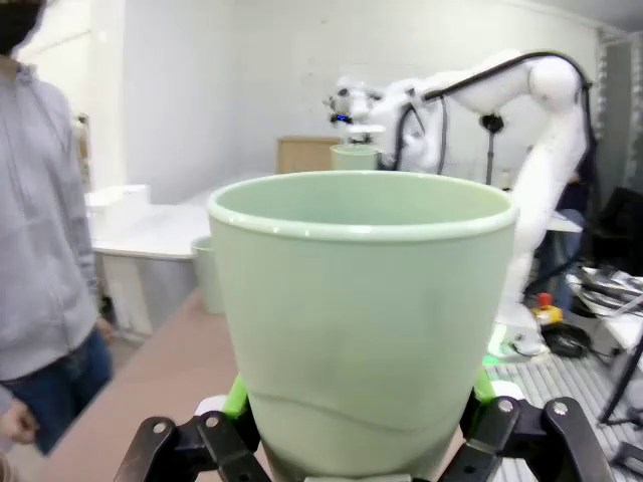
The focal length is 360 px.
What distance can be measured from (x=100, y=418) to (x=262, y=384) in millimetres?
546

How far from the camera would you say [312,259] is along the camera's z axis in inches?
2.39

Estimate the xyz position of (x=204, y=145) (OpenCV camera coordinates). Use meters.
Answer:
(-0.935, -0.821, 2.730)

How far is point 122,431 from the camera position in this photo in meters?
0.437

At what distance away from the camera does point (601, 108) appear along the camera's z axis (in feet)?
9.843

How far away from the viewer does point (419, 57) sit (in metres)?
3.103

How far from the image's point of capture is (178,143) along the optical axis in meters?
2.324

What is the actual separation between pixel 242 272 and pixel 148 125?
225.6 cm

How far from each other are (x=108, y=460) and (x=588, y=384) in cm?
99.9

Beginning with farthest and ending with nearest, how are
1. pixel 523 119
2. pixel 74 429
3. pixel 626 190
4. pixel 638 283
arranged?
pixel 523 119 → pixel 626 190 → pixel 638 283 → pixel 74 429

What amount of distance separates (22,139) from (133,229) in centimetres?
91.3

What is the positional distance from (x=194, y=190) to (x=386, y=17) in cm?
238.5

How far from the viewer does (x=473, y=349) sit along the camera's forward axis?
0.077 metres

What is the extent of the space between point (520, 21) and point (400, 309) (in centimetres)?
412.6

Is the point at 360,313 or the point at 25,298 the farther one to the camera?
the point at 25,298

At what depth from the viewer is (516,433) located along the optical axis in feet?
0.261

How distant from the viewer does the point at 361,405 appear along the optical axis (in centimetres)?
7.3

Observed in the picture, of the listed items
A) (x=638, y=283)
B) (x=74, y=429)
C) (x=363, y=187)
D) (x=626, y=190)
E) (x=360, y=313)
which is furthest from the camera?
(x=626, y=190)

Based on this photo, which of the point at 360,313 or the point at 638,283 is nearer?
the point at 360,313

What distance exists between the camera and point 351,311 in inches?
2.50

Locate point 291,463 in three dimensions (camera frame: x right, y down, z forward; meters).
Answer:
(-0.009, 0.061, 0.091)

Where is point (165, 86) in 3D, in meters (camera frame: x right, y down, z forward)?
(-1.008, -1.038, 2.046)
